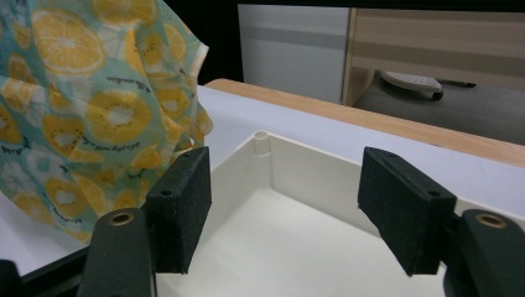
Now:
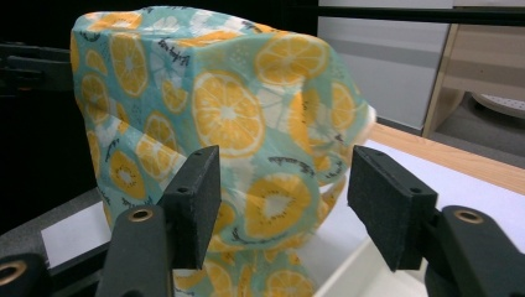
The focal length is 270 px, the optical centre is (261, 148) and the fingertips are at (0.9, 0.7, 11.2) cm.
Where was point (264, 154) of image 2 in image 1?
[102, 74]
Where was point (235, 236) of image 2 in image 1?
[85, 140]
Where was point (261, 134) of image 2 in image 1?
[101, 61]
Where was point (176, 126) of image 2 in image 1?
[29, 61]
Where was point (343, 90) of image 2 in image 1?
[173, 29]
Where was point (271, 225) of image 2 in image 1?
[117, 131]
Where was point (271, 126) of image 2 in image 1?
[111, 56]
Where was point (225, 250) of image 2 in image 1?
[86, 160]
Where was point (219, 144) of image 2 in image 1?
[56, 63]
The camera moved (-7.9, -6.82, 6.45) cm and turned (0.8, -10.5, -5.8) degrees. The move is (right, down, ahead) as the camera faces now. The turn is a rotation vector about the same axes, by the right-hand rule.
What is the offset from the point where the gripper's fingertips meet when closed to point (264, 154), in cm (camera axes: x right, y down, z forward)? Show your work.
Same point in image 1: (102, 74)
Lens distortion: small
Corrected for the turn = (102, 74) rotated by (-0.8, 10.5, 5.8) degrees = (170, 72)
Shift in x = 170 − 264 = -94 px
Pixels from centre = 170 − 261 = -91 px
Depth = (focal length × move right − pixels from centre × move ahead) / shift = (270 × (-7.9) − (-91) × 6.45) / (-94) = (-2133 − (-586.95)) / (-94) = -1546.05 / (-94) = 16.4 cm
Right of the camera = (x − centre x) × depth / focal length = (264 − 261) × 16.4 / 270 = 0.2 cm
Down from the camera = (y − centre y) × depth / focal length = (154 − 148) × 16.4 / 270 = 0.4 cm
Offset = (right, down, depth) − fingertips = (0.2, 0.4, 16.4) − (0.9, 0.7, 11.2) = (-0.7, -0.3, 5.2) cm
Between the fingers? no
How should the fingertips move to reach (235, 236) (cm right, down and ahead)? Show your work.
Same point in image 1: (85, 140)
Lens distortion: small
Corrected for the turn = (85, 140) rotated by (-0.8, 10.5, 5.8) degrees = (150, 131)
Shift in y = 131 − 236 = -105 px
Pixels from centre = 131 − 148 = -17 px
Depth = (focal length × move down − pixels from centre × move ahead) / shift = (270 × (-6.82) − (-17) × 6.45) / (-105) = (-1841.4 − (-109.65)) / (-105) = -1731.75 / (-105) = 16.5 cm
Right of the camera = (x − centre x) × depth / focal length = (235 − 261) × 16.5 / 270 = -1.6 cm
Down from the camera = (y − centre y) × depth / focal length = (236 − 148) × 16.5 / 270 = 5.4 cm
Offset = (right, down, depth) − fingertips = (-1.6, 5.4, 16.5) − (0.9, 0.7, 11.2) = (-2.5, 4.7, 5.3) cm
Between the fingers? no
